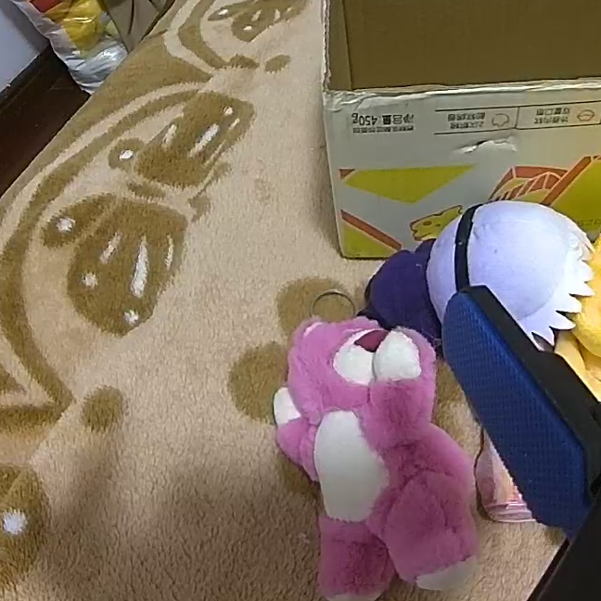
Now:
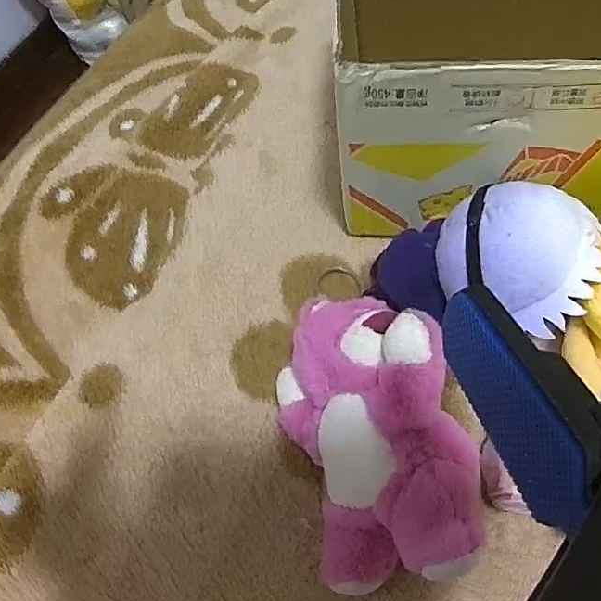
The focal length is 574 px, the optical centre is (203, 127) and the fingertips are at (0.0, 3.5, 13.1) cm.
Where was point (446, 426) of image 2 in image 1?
[437, 439]
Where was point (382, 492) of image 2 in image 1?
[376, 505]
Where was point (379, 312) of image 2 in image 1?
[371, 331]
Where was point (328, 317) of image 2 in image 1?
[322, 337]
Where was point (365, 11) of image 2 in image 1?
[356, 38]
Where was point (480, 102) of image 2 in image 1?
[465, 125]
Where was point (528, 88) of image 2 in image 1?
[512, 109]
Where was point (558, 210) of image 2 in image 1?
[545, 227]
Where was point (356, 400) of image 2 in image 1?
[349, 417]
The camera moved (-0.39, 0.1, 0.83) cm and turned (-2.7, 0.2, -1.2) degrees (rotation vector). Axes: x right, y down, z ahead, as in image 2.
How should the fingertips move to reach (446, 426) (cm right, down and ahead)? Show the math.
In image 1: (437, 439)
Lens distortion: too large to triangulate
Depth ≈ 15.7 cm
Right of the camera ≈ 7.9 cm
Down from the camera ≈ 9.8 cm
Offset = (right, down, depth) − fingertips = (7.9, 9.8, 15.7) − (0.0, 3.5, 13.1) = (7.9, 6.3, 2.6) cm
Between the fingers? no
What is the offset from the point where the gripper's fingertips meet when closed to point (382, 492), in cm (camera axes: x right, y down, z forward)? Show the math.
In image 1: (376, 505)
Lens distortion: too large to triangulate
Depth ≈ 15.4 cm
Right of the camera ≈ 5.9 cm
Down from the camera ≈ 12.0 cm
Offset = (right, down, depth) − fingertips = (5.9, 12.0, 15.4) − (0.0, 3.5, 13.1) = (5.9, 8.5, 2.3) cm
Between the fingers? no
